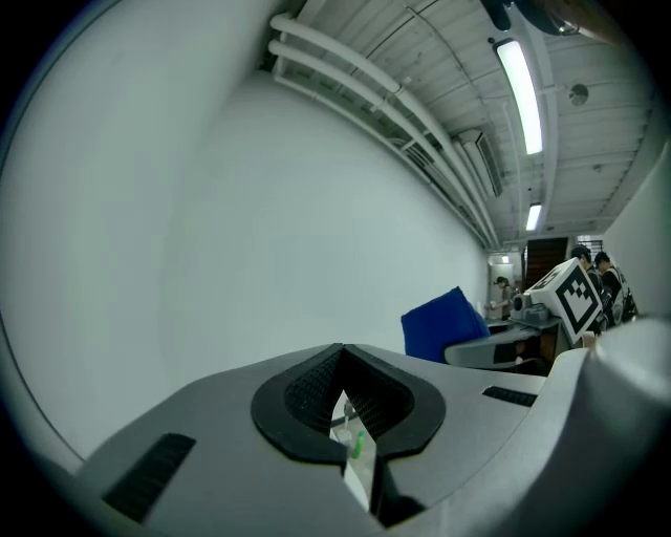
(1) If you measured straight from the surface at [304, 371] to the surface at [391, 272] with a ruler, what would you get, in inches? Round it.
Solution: 53 inches
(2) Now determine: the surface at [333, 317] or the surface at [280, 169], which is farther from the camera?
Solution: the surface at [333, 317]
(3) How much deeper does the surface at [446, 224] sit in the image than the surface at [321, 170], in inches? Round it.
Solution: 42 inches
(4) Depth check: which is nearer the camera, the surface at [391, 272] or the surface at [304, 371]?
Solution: the surface at [304, 371]
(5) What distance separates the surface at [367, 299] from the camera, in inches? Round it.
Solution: 46 inches
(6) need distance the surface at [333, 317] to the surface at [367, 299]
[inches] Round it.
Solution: 12 inches
